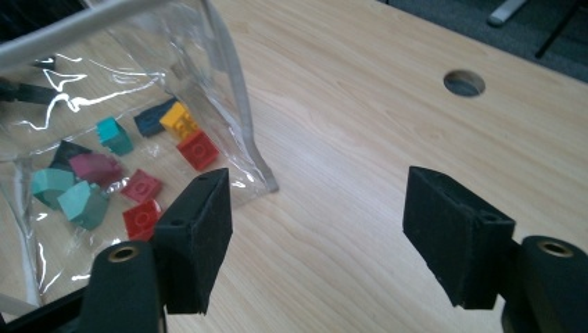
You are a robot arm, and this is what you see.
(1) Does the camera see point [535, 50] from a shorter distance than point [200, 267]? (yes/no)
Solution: no
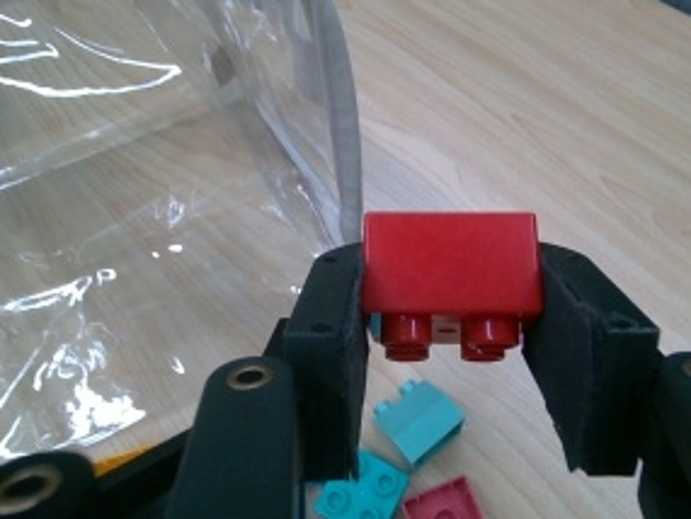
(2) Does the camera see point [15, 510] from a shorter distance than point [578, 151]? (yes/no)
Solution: yes
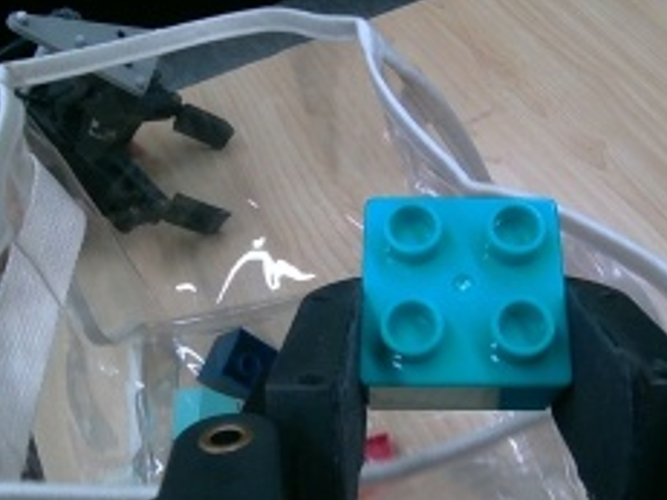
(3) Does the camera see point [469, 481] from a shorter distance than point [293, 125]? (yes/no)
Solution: yes
